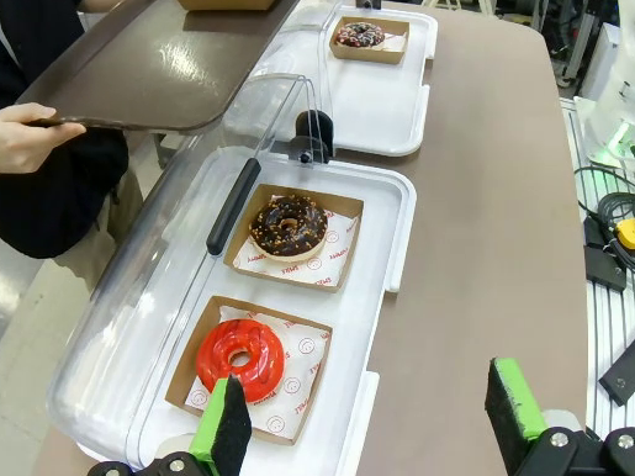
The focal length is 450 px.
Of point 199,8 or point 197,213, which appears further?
point 199,8

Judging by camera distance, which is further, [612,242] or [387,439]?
[612,242]

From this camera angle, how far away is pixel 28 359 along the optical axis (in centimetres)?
138.3

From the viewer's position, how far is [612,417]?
0.527 metres

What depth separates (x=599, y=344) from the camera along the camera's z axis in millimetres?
606

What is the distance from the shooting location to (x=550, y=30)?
205.7 cm

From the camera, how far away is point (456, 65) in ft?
2.580

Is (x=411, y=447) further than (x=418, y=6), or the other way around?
(x=418, y=6)

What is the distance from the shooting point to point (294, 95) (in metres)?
0.462

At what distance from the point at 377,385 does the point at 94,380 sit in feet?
0.896

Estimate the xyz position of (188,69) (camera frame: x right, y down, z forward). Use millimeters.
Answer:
(-142, -185, 453)

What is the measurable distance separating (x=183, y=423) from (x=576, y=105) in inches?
41.72

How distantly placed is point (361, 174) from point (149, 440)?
0.421 m

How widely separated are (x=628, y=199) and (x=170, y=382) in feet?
2.889

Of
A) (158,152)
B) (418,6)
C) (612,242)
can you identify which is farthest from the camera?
(158,152)

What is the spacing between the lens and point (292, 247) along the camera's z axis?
1.701 feet

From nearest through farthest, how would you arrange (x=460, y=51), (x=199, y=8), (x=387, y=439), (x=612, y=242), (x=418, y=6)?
(x=387, y=439) → (x=199, y=8) → (x=612, y=242) → (x=460, y=51) → (x=418, y=6)

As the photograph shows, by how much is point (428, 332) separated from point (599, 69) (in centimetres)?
196.6

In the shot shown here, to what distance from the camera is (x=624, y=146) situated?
797mm

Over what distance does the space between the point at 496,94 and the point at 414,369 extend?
21.06 inches

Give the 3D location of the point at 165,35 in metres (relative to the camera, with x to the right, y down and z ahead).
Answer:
(-0.195, -0.261, 0.510)

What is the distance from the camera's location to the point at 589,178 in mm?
805

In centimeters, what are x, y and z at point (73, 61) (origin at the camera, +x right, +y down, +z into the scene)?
(-31.7, -23.0, 48.8)
